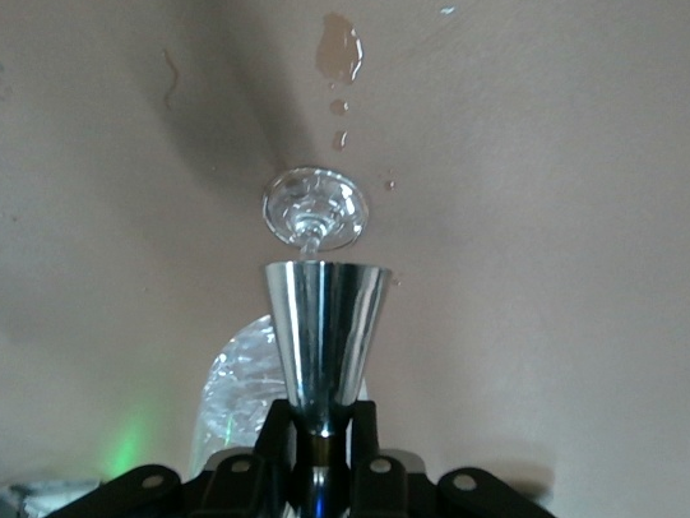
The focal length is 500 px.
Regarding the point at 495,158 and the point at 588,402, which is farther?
the point at 588,402

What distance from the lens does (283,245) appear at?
35.3 cm

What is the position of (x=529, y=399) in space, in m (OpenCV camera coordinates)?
(0.182, 0.139, 0.481)

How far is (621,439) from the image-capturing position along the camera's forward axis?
0.528 m

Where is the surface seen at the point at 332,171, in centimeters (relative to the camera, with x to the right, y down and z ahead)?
(-0.8, -5.4, 30.5)

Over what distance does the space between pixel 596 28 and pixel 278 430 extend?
0.233m

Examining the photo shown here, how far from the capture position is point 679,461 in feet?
1.827

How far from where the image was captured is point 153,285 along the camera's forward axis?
39.3cm

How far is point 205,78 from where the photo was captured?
0.267m

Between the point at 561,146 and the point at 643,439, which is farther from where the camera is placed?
the point at 643,439

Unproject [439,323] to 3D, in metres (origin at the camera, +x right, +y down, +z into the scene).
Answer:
(0.078, 0.053, 0.405)

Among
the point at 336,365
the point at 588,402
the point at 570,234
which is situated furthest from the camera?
the point at 588,402

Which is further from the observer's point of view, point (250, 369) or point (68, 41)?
point (68, 41)

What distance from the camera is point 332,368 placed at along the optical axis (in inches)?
5.19

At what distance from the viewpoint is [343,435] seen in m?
0.138

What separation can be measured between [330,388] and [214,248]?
0.247 meters

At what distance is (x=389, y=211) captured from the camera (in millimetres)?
324

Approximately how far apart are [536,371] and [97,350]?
40.7cm

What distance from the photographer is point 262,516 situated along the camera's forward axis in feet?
0.359

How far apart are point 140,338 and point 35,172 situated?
0.590ft

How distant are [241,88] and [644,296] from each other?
32.2cm

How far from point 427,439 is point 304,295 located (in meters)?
0.482

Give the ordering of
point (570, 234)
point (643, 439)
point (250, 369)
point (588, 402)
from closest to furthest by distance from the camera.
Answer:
1. point (250, 369)
2. point (570, 234)
3. point (588, 402)
4. point (643, 439)
